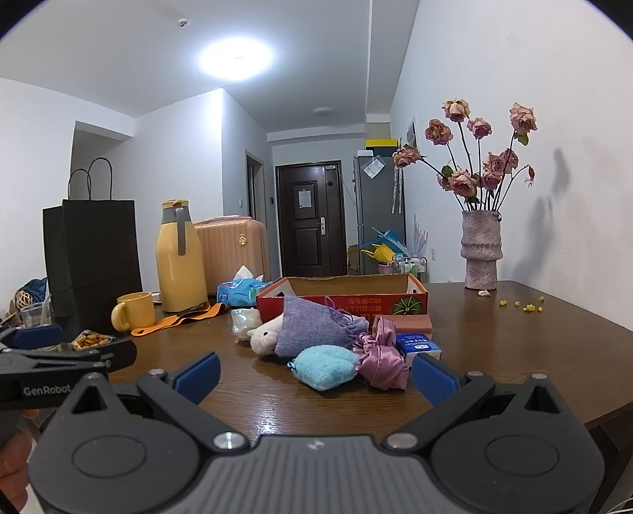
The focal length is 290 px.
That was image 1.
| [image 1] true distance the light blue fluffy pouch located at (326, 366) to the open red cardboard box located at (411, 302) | 9.9 inches. |
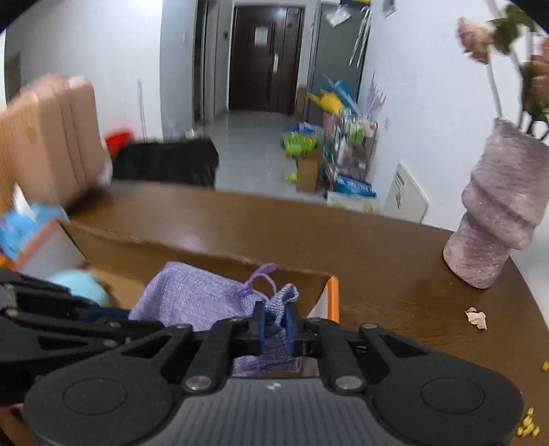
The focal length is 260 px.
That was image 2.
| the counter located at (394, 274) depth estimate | 12.2 inches. |
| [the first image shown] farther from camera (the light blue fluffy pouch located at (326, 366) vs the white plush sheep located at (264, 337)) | The white plush sheep. |
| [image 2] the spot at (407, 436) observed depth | 1.4 inches. |
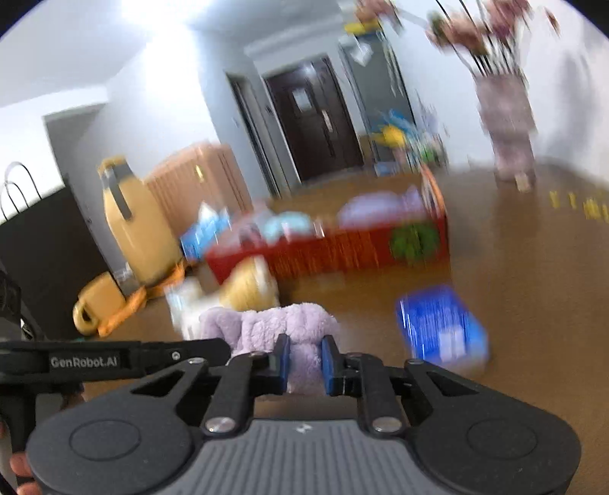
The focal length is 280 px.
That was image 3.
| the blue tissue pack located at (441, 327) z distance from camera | 7.5 inches. |
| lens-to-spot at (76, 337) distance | 18.2 inches. |
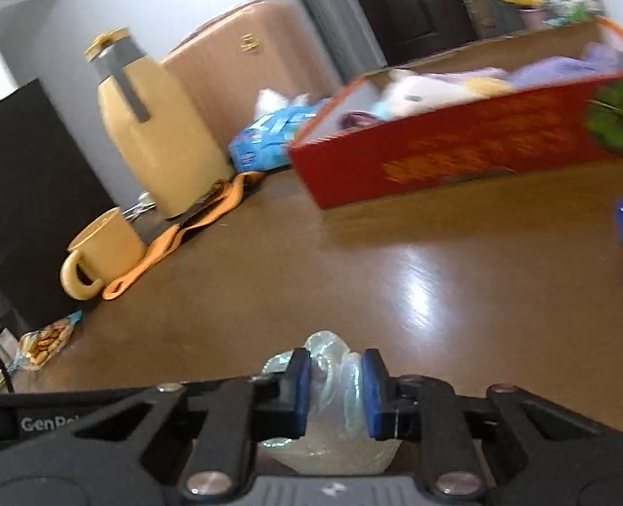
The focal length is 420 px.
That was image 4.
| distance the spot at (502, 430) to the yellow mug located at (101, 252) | 21.8 inches. |
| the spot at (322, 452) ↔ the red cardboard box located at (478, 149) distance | 10.0 inches. |
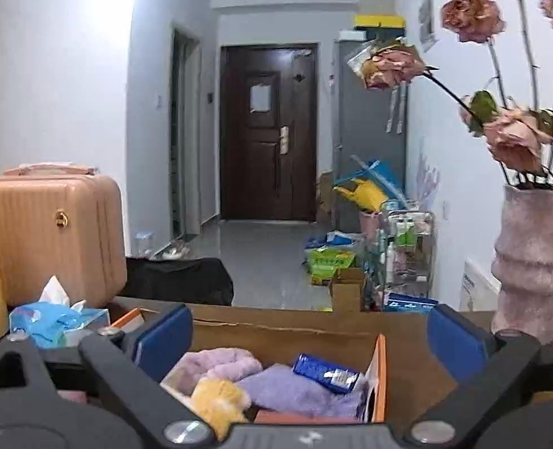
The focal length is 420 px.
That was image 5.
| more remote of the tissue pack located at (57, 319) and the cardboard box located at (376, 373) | The tissue pack. |
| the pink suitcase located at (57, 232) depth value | 23.8 inches. |
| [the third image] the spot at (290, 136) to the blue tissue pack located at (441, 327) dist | 194.4 inches. |
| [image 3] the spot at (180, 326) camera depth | 13.0 inches. |
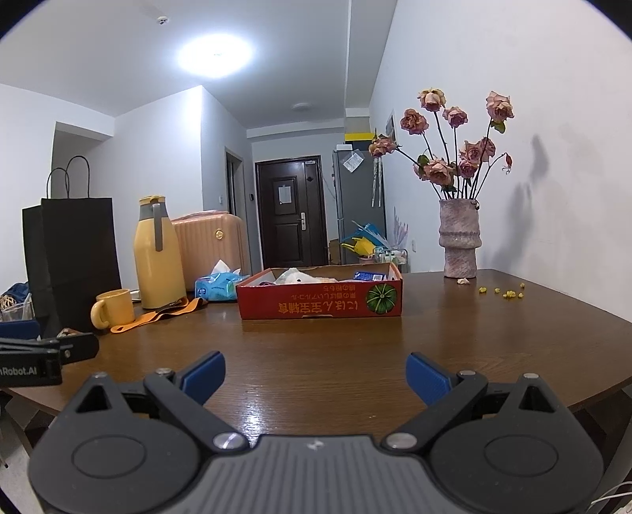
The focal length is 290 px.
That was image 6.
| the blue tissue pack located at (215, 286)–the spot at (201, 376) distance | 26.6 inches. |
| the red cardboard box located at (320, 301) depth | 21.8 inches. |
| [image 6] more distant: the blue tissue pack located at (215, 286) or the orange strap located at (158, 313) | The blue tissue pack. |
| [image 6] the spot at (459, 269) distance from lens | 31.8 inches. |
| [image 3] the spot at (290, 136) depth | 176.1 inches. |
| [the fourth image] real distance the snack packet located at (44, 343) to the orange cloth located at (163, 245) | 8.4 inches. |
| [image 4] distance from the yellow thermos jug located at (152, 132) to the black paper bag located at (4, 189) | 9.4 inches. |
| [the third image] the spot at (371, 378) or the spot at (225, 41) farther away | The spot at (225, 41). |
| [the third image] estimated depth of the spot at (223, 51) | 111.5 inches. |
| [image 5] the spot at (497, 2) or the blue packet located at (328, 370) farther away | The spot at (497, 2). |
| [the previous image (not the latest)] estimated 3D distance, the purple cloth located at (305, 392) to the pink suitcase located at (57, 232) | 17.9 inches. |
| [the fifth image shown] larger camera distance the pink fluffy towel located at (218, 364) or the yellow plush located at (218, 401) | The pink fluffy towel. |
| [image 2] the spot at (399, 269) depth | 12.6 inches. |
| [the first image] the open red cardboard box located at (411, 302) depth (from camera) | 20.5 inches. |
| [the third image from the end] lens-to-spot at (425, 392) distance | 3.5 inches. |
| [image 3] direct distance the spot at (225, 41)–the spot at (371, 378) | 179.5 inches. |
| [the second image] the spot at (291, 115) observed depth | 159.0 inches. |
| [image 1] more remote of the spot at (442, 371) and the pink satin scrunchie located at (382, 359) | The pink satin scrunchie located at (382, 359). |
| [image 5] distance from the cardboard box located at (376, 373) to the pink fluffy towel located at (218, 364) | 7.0 inches. |
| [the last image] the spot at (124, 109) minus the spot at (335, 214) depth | -94.4 inches. |
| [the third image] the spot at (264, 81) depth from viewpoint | 157.4 inches. |
